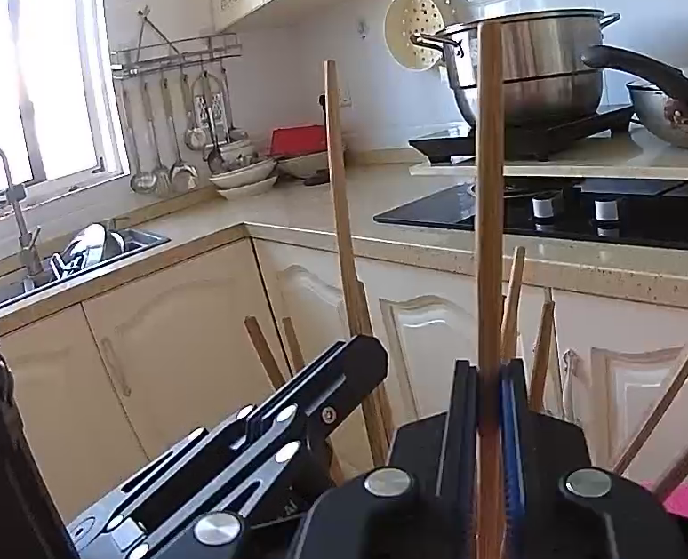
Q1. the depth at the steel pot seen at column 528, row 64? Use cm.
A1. 73.3 cm

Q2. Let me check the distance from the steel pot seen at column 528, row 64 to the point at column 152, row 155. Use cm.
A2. 122.8 cm

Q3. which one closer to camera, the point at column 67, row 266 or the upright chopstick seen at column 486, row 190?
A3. The upright chopstick seen at column 486, row 190

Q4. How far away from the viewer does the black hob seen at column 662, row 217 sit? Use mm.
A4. 601 mm

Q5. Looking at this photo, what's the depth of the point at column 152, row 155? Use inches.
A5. 62.9 in

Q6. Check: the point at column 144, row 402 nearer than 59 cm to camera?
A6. Nope

